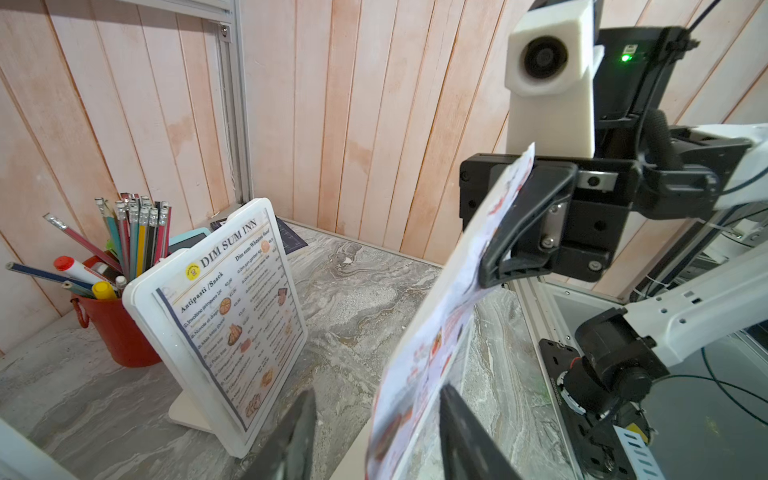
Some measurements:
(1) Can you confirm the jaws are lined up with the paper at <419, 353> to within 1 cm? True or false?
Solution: false
